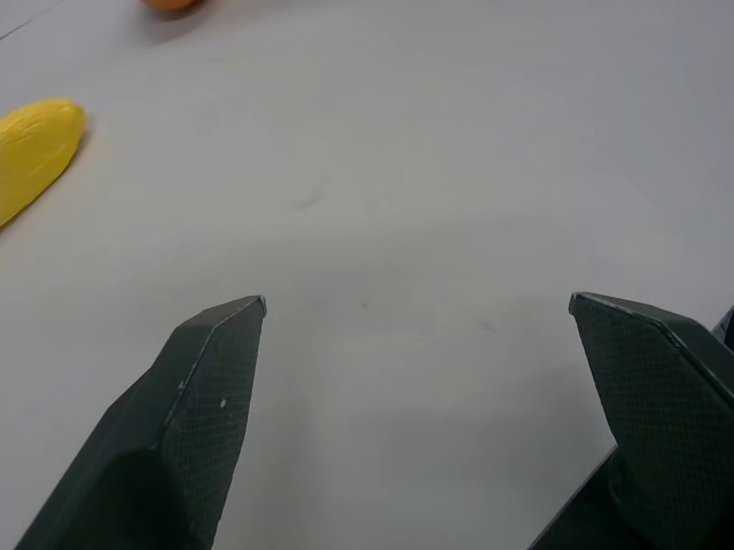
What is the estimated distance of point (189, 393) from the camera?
6.3 centimetres

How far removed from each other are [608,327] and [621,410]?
0.016 meters

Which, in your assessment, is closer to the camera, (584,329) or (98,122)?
(584,329)

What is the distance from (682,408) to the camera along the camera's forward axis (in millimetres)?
67

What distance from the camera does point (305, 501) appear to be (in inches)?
3.98

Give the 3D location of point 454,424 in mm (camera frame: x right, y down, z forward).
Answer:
(21, 35, 107)

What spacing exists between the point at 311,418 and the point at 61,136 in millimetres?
172

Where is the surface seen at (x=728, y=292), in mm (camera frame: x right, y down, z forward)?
(88, 4, 108)

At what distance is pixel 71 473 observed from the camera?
0.055 metres

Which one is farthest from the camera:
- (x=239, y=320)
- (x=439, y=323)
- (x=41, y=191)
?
(x=41, y=191)

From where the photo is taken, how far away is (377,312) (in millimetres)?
127

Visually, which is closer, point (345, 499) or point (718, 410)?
point (718, 410)

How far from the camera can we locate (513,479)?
0.098 meters

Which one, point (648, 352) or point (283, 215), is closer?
point (648, 352)

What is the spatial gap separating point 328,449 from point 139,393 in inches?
2.26

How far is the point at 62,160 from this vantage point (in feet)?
0.647

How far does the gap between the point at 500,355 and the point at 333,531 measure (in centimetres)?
5.6

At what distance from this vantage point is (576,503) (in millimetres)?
95

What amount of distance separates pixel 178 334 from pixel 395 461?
0.060 m

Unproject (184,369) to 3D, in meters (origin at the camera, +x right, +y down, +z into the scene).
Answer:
(-0.026, 0.013, 0.064)

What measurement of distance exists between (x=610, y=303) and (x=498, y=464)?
4.3cm

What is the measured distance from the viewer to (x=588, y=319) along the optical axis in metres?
0.093

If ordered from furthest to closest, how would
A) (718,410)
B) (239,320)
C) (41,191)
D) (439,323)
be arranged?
(41,191), (439,323), (239,320), (718,410)
